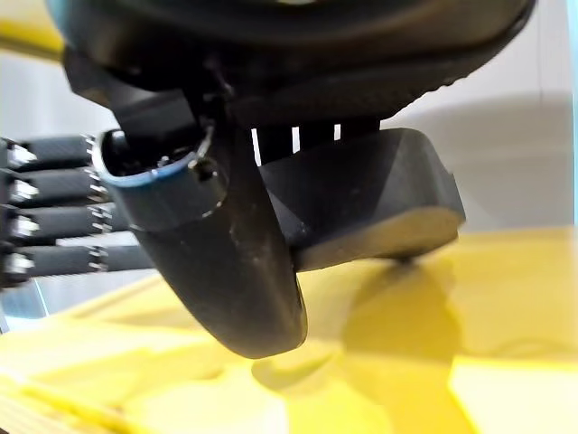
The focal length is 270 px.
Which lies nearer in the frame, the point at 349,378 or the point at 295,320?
the point at 295,320

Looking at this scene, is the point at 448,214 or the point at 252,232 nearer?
the point at 252,232

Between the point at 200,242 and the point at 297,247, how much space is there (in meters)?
0.046

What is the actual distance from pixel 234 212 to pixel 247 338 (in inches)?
1.66

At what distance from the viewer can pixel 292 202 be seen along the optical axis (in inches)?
4.28

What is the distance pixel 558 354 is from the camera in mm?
117

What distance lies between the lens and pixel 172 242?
61 mm

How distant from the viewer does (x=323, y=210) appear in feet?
0.339

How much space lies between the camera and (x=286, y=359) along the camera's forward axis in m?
0.126

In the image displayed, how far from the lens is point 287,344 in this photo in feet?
0.290

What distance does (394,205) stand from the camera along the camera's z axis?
99mm

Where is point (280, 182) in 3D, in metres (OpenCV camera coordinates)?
(-0.003, -0.018, 0.113)

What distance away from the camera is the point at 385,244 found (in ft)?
0.367

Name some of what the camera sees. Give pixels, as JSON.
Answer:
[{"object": "shelf board", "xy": [505, 361]}]

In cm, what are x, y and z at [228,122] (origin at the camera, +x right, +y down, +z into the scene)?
(-1.3, -2.3, 6.1)

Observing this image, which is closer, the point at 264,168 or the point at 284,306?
the point at 284,306

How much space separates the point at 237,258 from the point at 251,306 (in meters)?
0.017
